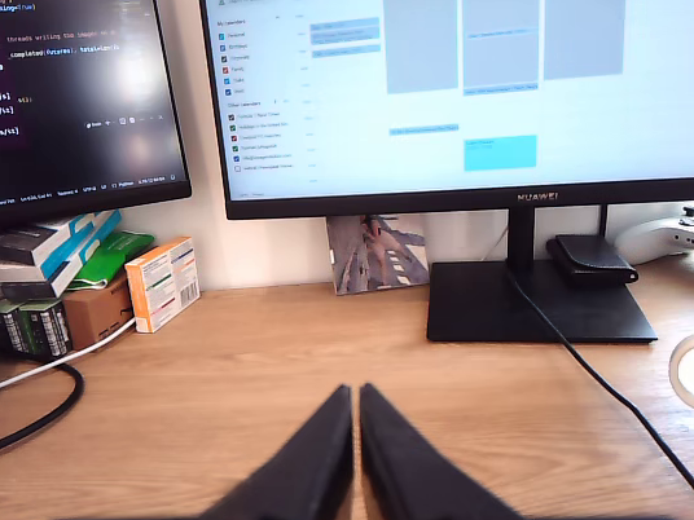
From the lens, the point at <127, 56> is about 56.6 cm away.
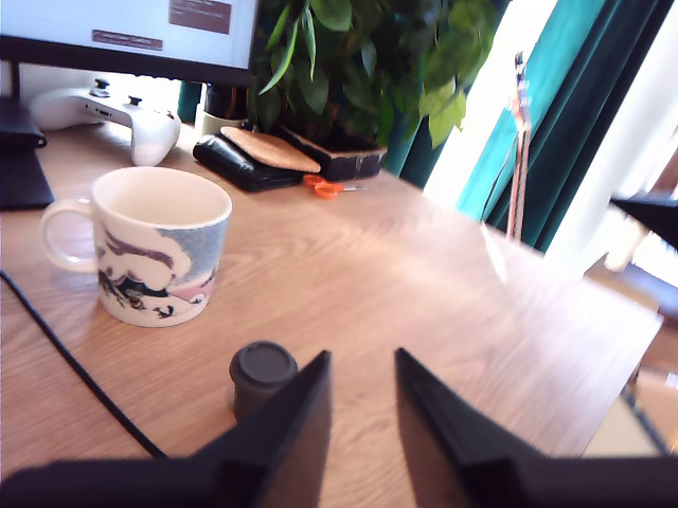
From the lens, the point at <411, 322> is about 44.9 cm away.
